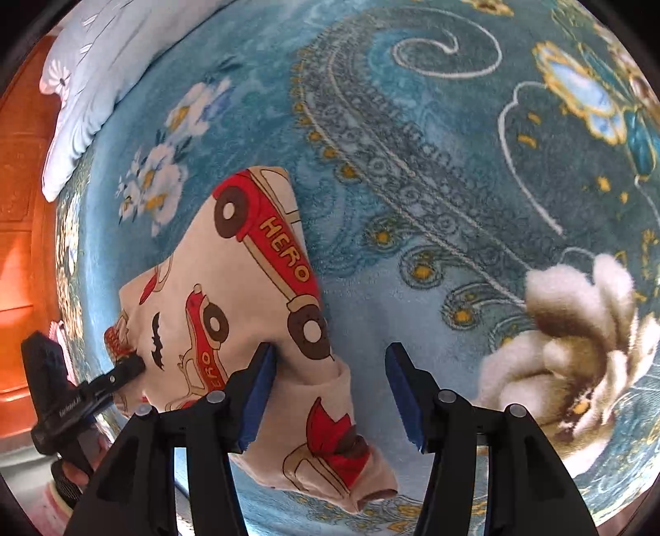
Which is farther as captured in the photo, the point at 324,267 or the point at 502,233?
the point at 324,267

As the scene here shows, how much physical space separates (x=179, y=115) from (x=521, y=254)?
0.288 metres

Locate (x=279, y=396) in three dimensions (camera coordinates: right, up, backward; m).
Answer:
(-0.022, -0.051, -0.106)

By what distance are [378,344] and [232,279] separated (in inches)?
3.14

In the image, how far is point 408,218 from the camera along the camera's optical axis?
11.0cm

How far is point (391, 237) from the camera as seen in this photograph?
113 mm

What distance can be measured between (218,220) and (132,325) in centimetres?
13.4

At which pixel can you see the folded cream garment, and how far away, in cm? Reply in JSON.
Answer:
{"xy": [231, 297], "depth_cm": 12.5}

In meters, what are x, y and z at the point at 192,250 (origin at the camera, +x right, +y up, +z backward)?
(-0.084, 0.020, -0.142)

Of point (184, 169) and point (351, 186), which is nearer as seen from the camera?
point (351, 186)

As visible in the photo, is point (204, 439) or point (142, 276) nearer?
point (204, 439)

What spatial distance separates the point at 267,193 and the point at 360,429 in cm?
13.6

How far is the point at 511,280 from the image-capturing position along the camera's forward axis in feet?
0.302

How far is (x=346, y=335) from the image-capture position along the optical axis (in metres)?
0.124

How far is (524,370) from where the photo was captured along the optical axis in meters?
0.089

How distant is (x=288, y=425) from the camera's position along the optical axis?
100 mm

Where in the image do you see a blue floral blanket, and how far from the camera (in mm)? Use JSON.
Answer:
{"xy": [413, 124], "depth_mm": 104}

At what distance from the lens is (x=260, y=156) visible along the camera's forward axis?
13.9 centimetres

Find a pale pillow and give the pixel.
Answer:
(91,74)

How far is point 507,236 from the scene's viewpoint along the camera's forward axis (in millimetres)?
92
